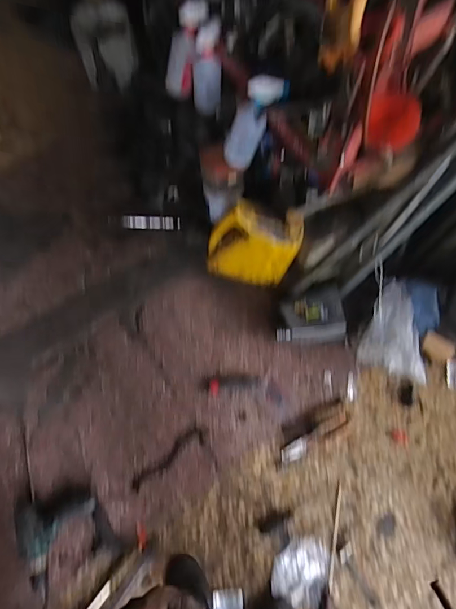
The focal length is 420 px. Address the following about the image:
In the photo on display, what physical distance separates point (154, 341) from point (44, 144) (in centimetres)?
80.5

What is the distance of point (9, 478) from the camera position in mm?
1109

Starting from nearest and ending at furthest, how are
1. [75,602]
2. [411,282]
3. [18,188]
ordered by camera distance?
[75,602] < [411,282] < [18,188]

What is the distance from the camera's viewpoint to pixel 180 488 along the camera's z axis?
111.7 centimetres

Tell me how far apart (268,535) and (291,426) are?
0.905ft

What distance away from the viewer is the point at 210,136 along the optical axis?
1.277 meters

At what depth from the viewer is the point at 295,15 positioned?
3.120ft

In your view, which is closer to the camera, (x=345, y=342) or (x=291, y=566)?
(x=291, y=566)

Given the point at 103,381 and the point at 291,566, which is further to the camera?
the point at 103,381

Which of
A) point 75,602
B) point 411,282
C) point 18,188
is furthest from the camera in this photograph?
point 18,188

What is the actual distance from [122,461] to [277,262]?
2.218 ft

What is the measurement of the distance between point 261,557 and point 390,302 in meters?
0.746

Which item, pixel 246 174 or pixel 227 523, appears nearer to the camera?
pixel 227 523

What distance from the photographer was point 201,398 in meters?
1.188

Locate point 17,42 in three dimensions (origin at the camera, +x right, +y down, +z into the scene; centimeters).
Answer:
(-74.5, -92.6, 150.4)

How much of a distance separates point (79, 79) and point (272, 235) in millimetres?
985

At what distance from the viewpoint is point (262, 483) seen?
1125 mm

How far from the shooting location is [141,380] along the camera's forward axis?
1198 mm

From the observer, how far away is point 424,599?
106.0cm

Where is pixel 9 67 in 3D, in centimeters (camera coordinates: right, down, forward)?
(-77.8, -84.3, 151.1)

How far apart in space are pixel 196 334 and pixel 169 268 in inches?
8.92

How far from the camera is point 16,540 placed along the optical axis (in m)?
1.049

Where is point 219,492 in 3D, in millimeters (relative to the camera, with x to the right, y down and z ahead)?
(-23, 493, 1116)
